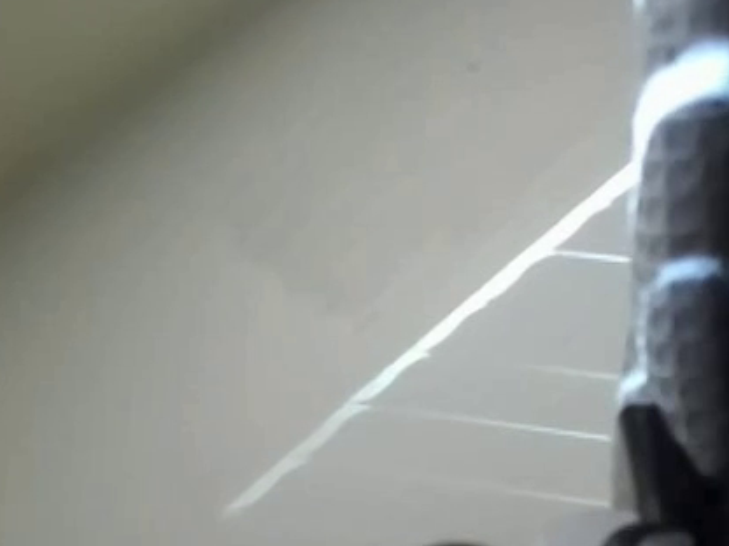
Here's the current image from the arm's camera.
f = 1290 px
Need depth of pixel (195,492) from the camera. 13.1 inches
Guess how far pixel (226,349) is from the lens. 13.7 inches
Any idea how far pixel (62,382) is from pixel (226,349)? 1.8 inches
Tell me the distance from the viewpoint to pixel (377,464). 12.9 inches
